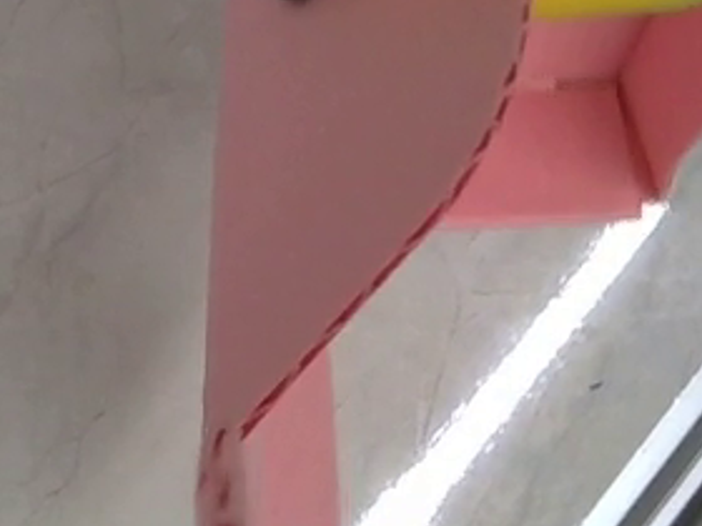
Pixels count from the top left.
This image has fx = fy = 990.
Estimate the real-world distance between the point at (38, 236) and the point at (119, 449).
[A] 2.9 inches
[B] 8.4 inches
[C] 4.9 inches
A

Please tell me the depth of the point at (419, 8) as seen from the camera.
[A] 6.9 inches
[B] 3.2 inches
B

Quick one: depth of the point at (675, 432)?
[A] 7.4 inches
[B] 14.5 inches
B

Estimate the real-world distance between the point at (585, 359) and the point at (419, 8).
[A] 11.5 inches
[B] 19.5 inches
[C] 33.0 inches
A

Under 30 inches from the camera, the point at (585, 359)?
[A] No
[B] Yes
B

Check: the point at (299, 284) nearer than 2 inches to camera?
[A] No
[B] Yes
A

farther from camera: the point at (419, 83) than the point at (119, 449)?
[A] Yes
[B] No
B

